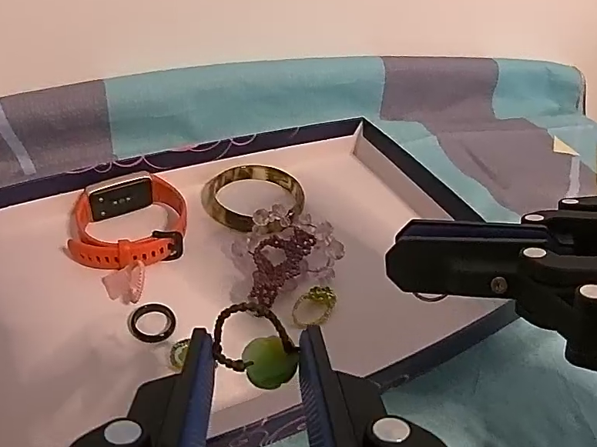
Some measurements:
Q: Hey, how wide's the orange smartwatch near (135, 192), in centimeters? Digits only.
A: 6.8
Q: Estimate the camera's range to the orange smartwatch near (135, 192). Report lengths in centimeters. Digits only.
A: 28.1
